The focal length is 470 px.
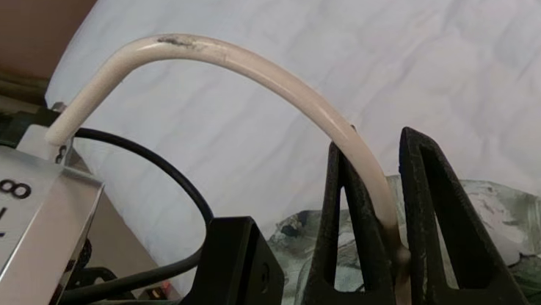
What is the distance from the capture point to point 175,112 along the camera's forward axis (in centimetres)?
60.7

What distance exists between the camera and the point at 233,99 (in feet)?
1.850

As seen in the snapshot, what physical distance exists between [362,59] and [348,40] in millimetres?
30

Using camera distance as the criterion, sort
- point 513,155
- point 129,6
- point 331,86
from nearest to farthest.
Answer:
point 513,155, point 331,86, point 129,6

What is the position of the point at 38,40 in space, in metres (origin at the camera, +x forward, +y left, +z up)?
(1.572, 0.696, 0.340)

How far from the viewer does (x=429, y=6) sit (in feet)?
1.501

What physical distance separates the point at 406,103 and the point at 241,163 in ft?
0.651

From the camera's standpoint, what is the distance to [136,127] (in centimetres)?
63.6

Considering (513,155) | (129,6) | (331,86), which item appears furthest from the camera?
(129,6)

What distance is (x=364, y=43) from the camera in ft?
1.597

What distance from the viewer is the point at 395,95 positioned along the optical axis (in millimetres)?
455

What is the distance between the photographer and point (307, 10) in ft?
1.747

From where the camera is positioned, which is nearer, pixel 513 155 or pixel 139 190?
pixel 513 155

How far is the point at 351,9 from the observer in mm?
503

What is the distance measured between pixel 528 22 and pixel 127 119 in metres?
0.490

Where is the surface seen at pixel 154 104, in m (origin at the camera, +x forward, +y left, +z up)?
(0.628, 0.143, 0.060)

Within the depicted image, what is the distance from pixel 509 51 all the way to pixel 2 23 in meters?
1.475

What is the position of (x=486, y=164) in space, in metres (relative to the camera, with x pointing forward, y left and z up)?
(0.386, -0.188, -0.011)

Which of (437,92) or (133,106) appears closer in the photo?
(437,92)

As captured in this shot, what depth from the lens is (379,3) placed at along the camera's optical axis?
487 millimetres

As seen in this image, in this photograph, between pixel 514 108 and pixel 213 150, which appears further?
pixel 213 150

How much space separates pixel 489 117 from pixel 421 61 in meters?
0.091

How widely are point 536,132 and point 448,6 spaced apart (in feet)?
0.514
